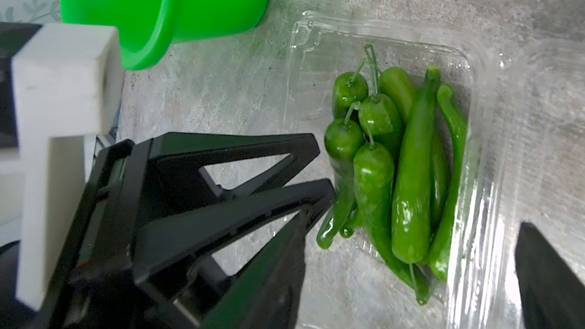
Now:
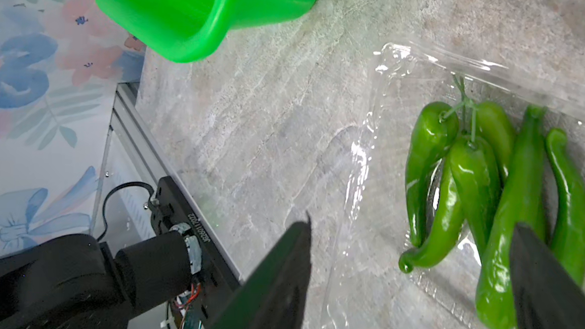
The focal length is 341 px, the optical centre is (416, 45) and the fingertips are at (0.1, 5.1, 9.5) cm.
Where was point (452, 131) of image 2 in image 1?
[360, 93]
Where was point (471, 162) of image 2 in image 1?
[374, 114]
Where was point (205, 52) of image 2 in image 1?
[154, 56]
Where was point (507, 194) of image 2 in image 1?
[405, 141]
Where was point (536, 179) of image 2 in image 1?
[427, 126]
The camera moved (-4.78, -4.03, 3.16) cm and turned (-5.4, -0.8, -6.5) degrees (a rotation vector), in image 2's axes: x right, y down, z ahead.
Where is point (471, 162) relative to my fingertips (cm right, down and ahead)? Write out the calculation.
In image 1: (374, 114)
Lens distortion: small
With the camera's turn undone = (374, 114) rotated by (5.4, 0.8, 6.5) degrees = (374, 76)
Disparity in x = 374 - 471 = -97 px
Pixels from centre = 374 - 416 = -42 px
Depth = (focal length * move right - pixels from centre * move ahead) / disparity = (341 * (-4.78) - (-42) * 3.16) / (-97) = (-1629.98 - (-132.72)) / (-97) = -1497.26 / (-97) = 15.4 cm
Right of the camera: about 2.5 cm
Down from the camera: about 5.0 cm
From the fingertips = (right, down, depth) - fingertips = (2.5, 5.0, 15.4) - (0.1, 5.1, 9.5) = (2.4, -0.1, 5.9) cm
Between the fingers? no
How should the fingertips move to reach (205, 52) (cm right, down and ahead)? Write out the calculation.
In image 1: (154, 56)
Lens distortion: small
With the camera's turn undone = (154, 56) rotated by (5.4, 0.8, 6.5) degrees = (162, -5)
Disparity in y = -5 - 52 = -57 px
Pixels from centre = -5 - 45 = -50 px
Depth = (focal length * move down - pixels from centre * move ahead) / disparity = (341 * (-4.03) - (-50) * 3.16) / (-57) = (-1374.23 - (-158)) / (-57) = -1216.23 / (-57) = 21.3 cm
Right of the camera = (x - centre x) * depth / focal length = (205 - 416) * 21.3 / 341 = -13.2 cm
Down from the camera = (y - centre y) * depth / focal length = (52 - 45) * 21.3 / 341 = 0.4 cm
From the fingertips = (right, down, depth) - fingertips = (-13.2, 0.4, 21.3) - (0.1, 5.1, 9.5) = (-13.3, -4.7, 11.8) cm
Between the fingers? no
